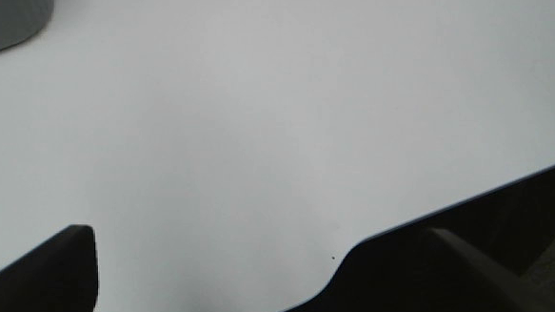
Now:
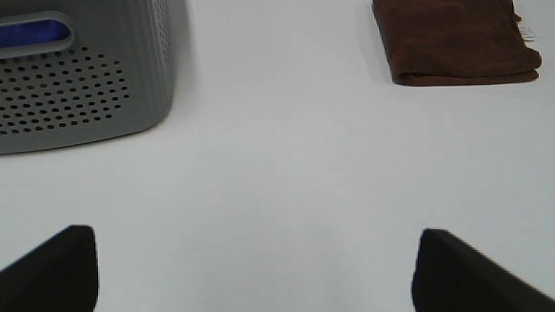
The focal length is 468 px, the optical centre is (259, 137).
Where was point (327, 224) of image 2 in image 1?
[251, 128]
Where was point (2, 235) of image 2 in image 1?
out of view
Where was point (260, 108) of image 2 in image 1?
out of view
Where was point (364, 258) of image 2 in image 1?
[292, 158]
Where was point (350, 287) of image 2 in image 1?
[281, 190]
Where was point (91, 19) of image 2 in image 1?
out of view
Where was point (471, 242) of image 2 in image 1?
[397, 127]
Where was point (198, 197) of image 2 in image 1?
[104, 116]
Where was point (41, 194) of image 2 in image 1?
out of view
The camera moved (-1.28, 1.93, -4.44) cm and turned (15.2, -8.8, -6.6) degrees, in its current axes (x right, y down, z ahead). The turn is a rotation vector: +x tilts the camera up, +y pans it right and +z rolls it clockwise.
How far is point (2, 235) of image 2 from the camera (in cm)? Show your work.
Same point in image 1: out of view, so can't triangulate
Depth by eye ≈ 40.8 cm
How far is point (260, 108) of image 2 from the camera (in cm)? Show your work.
Same point in image 1: out of view, so can't triangulate
Depth by eye ≈ 50.8 cm
